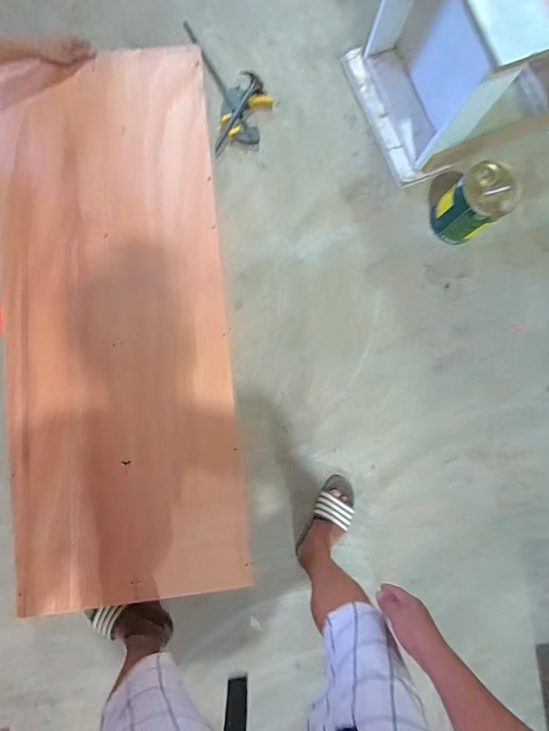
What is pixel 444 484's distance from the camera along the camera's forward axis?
117.9cm

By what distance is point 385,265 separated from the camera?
1171 mm

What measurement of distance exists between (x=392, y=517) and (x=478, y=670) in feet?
1.584

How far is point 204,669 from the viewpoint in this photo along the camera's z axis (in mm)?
1007

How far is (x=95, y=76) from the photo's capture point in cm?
92.4

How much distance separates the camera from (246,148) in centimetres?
114.8

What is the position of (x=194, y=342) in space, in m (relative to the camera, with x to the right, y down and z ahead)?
(-0.196, -0.057, 0.920)

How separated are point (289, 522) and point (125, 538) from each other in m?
0.454

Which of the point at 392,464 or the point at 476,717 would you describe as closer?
the point at 476,717

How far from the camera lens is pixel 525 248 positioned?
118.9cm

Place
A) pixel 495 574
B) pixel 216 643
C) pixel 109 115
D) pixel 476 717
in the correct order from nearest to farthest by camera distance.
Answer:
1. pixel 476 717
2. pixel 109 115
3. pixel 216 643
4. pixel 495 574

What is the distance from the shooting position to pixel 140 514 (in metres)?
0.904

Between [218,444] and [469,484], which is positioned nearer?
[218,444]

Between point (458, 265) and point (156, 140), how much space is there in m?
0.931

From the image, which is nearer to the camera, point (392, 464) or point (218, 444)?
point (218, 444)

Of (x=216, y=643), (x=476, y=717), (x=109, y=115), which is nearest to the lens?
(x=476, y=717)

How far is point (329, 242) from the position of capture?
1154mm

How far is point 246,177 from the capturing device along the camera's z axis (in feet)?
3.757

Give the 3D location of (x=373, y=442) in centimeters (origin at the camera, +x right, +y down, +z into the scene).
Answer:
(30.5, 23.8, 115.9)

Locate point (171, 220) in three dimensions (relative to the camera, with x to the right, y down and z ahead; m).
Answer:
(-0.254, -0.359, 0.927)

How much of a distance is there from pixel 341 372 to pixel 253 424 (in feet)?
1.014

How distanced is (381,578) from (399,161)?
4.128 feet

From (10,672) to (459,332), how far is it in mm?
1606
